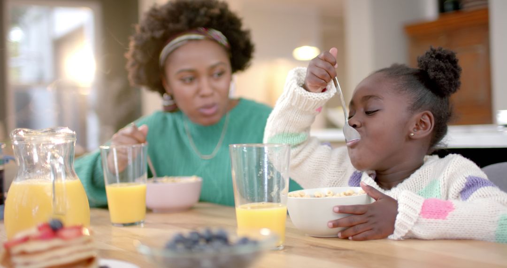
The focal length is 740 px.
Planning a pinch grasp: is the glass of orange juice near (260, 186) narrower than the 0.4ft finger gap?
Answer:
yes
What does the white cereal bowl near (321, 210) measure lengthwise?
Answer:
0.4ft
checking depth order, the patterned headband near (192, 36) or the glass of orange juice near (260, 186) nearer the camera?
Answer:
the glass of orange juice
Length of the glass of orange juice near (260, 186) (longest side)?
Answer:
0.5ft
